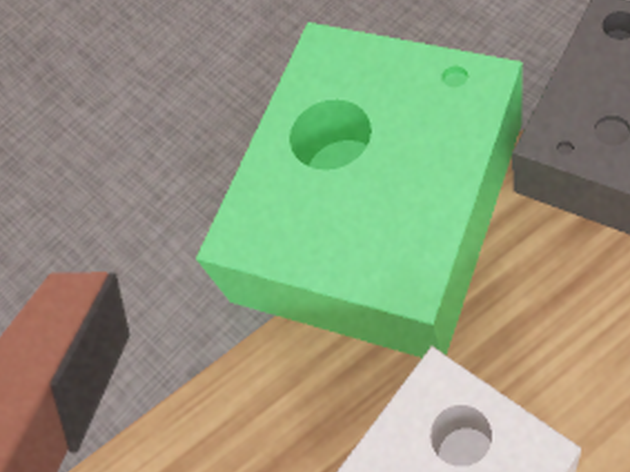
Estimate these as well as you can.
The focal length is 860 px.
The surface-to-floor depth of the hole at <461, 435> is 3 centimetres.
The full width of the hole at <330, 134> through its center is 3 centimetres.
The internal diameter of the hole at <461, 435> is 2 centimetres.
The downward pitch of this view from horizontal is 61°.
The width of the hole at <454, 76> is 1 centimetre.
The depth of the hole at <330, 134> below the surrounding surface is 3 centimetres.
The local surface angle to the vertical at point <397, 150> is 90°.
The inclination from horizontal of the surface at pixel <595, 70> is 0°.
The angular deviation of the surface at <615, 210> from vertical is 0°.
